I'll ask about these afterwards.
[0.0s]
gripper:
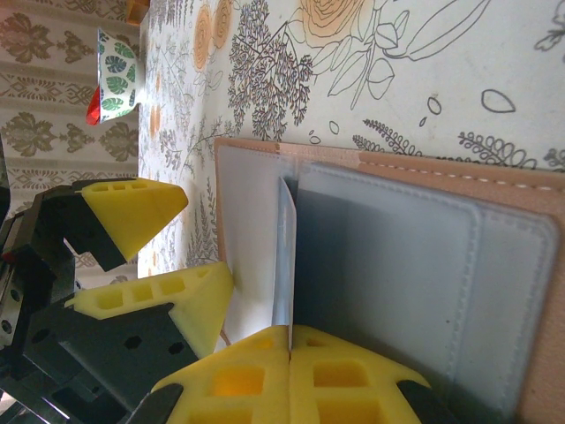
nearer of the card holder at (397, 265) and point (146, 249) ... the card holder at (397, 265)
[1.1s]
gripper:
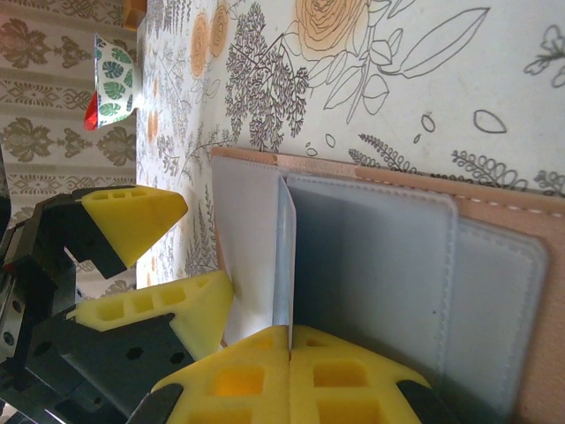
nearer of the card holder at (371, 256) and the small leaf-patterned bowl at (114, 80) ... the card holder
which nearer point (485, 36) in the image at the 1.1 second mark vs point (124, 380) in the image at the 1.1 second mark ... point (485, 36) in the image at the 1.1 second mark
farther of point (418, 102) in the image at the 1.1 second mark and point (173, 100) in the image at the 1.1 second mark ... point (173, 100) in the image at the 1.1 second mark
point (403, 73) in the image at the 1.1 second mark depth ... 7.9 cm
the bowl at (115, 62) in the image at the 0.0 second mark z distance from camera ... 42.6 cm
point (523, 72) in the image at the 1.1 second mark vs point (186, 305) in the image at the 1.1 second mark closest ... point (523, 72) in the image at the 1.1 second mark
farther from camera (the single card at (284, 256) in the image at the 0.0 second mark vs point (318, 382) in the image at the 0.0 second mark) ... the single card at (284, 256) in the image at the 0.0 second mark
